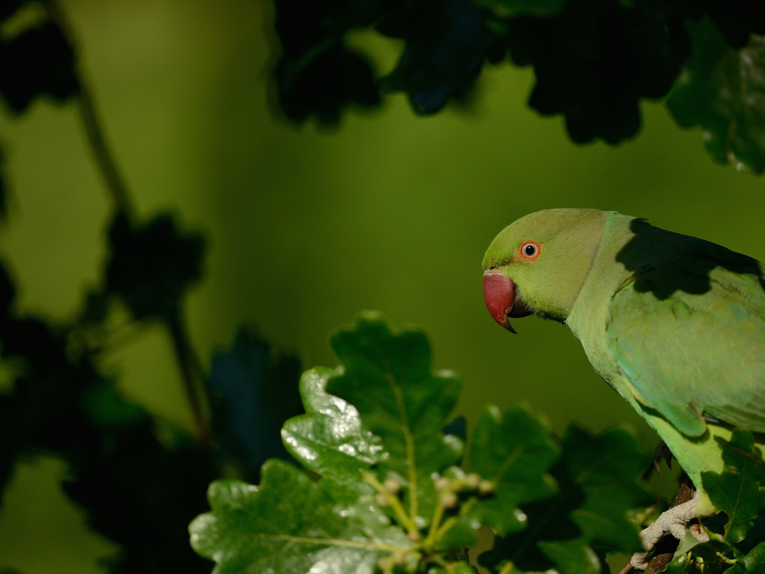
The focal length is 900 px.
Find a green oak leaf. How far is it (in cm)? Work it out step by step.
Location: (398, 402)
Edges: (359, 315), (433, 506)
Span in pixels = sqrt((433 - 359)**2 + (506 - 315)**2) = 205 px
Physical span ~ 7.5 cm
Distance from the camera = focal length * physical span / span in pixels = 900 * 7.5 / 205 = 32.9 cm
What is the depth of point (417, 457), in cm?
33.3
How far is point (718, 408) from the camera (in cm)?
48.2
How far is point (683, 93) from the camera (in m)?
0.371
